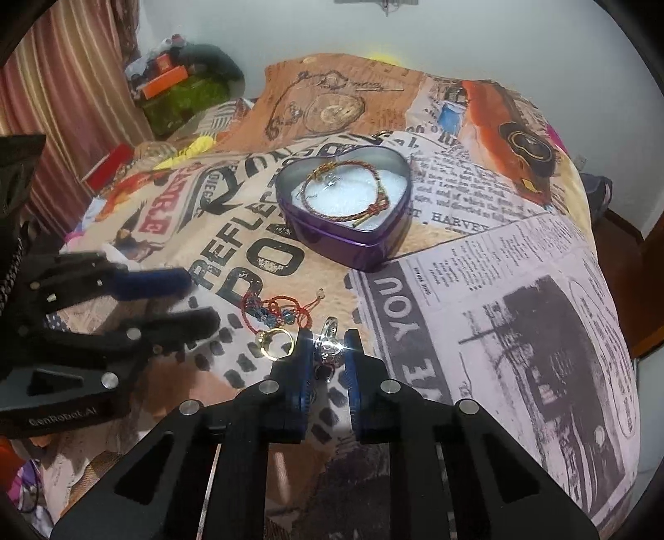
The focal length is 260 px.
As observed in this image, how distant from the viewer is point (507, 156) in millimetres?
369

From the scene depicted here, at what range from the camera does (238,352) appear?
13.5 centimetres

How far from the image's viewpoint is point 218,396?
0.379ft

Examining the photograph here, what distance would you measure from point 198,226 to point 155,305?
0.082 metres

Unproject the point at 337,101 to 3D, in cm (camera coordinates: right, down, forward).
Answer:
(2.9, -36.9, 46.0)

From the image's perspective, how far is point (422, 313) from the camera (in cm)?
13.7

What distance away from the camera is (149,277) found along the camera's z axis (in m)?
0.126

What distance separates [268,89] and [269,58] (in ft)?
3.375

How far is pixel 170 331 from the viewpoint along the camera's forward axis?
0.103 meters

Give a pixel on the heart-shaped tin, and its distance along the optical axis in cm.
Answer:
(344, 207), 17.1 cm

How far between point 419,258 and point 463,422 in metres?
0.123

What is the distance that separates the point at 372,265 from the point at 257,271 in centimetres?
7.7

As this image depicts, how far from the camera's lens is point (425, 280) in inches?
5.99

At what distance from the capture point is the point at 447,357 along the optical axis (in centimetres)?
11.8

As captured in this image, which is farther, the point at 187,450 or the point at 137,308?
the point at 137,308

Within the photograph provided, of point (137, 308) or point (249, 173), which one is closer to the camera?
point (137, 308)

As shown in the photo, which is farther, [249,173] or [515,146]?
[515,146]

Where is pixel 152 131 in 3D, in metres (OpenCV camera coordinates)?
(-1.217, -1.014, 1.312)

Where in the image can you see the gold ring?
(274, 342)
